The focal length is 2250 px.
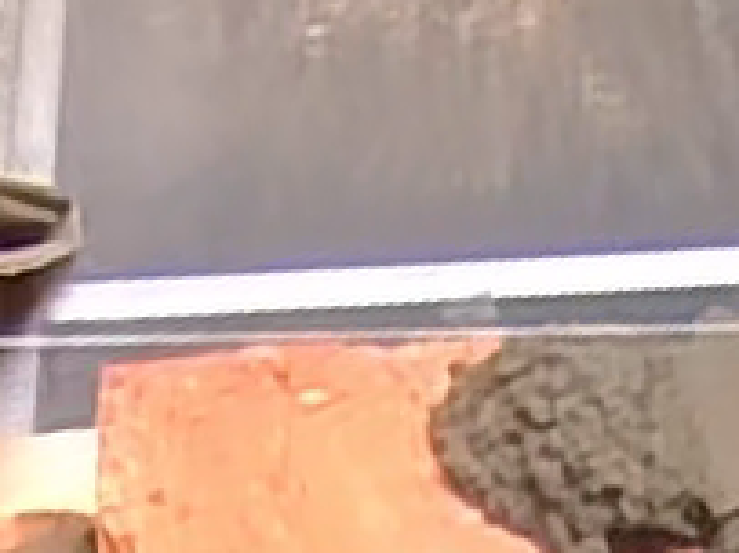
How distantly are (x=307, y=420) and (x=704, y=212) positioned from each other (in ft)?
3.15

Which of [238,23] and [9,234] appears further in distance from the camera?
[238,23]

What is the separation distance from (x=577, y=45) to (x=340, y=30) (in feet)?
0.60

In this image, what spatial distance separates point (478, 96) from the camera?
1707 mm

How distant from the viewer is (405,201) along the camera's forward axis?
65.34 inches

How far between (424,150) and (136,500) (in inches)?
40.13

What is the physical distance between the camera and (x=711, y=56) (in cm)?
170.0

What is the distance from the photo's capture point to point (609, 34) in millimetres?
1727

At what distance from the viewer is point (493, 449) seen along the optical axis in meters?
0.67

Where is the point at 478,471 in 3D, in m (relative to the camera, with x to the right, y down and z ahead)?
(0.033, 0.059, 0.678)

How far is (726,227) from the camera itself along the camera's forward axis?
1603mm

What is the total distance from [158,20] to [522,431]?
1.16m

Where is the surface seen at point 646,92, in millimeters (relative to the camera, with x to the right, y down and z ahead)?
(208, -138, 1687)

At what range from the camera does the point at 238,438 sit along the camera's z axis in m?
0.69

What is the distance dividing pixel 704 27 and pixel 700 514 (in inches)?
43.41

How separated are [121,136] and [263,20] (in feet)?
0.49

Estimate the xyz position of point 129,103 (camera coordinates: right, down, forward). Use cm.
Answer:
(-18.2, -13.1, 172.7)

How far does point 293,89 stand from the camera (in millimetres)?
1726

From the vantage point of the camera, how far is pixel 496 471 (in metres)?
0.67
